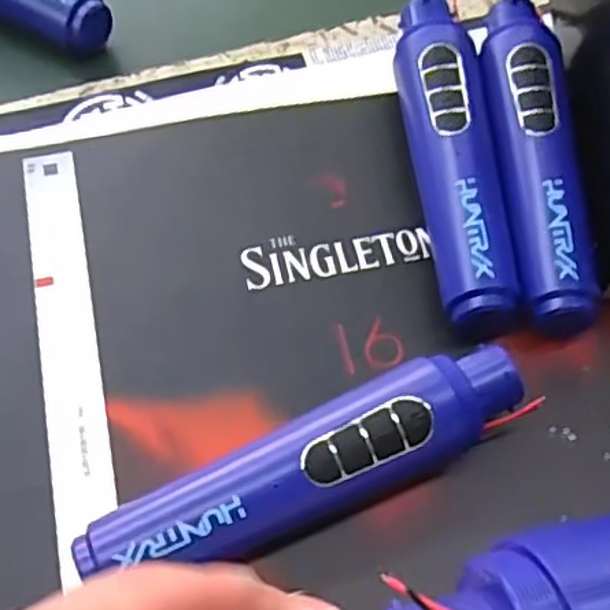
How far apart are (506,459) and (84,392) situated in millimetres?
175

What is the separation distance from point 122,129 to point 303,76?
0.316ft

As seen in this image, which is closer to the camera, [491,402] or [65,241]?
[491,402]

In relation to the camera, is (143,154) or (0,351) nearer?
(0,351)

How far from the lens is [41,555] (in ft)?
0.973

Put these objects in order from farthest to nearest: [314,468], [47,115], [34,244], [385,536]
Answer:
1. [47,115]
2. [34,244]
3. [385,536]
4. [314,468]

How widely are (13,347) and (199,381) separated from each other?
8.1 cm

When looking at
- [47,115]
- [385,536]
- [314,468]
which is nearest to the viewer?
[314,468]

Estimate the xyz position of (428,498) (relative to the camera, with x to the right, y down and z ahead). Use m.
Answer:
(0.049, 0.077, 0.317)

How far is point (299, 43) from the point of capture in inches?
17.18

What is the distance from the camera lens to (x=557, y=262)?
1.084 feet

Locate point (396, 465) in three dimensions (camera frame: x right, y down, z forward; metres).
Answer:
(0.033, 0.058, 0.287)

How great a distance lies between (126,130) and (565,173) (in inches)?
8.21

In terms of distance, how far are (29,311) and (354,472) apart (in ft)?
0.536

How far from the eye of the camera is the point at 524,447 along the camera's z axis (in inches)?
12.70

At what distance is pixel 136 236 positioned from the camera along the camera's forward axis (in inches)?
14.57

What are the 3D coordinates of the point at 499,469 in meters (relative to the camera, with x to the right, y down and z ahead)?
(0.078, 0.066, 0.319)

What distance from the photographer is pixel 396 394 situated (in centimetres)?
29.2

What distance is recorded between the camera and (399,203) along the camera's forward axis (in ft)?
1.253

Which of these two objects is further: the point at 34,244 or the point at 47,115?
the point at 47,115

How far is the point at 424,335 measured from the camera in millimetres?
348

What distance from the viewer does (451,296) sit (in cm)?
33.6

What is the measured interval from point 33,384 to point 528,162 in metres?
0.235
